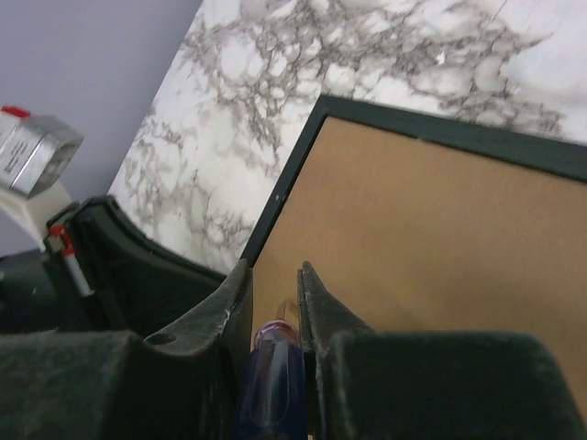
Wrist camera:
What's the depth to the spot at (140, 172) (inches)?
Close to 20.8 inches.
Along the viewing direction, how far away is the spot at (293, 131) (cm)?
I'd estimate 30.8 centimetres.
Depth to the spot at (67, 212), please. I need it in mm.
Maybe 233 millimetres.
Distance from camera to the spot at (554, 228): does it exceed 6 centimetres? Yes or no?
Yes.
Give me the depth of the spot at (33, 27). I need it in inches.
19.7 inches from the camera.
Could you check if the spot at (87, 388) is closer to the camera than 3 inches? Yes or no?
Yes.
